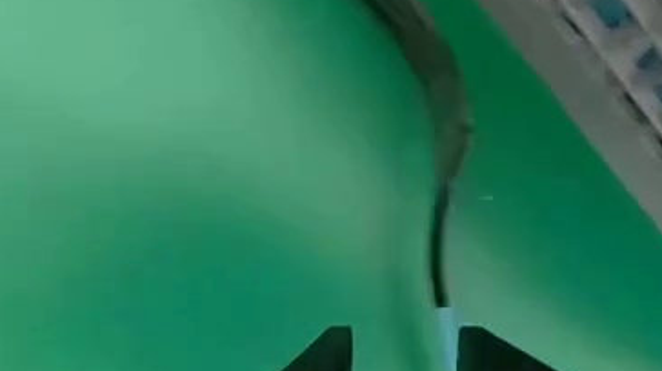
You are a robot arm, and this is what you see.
### Current distance from fingertips to the dark fork located at x=424, y=88? Round it. Spell it out.
Six centimetres.

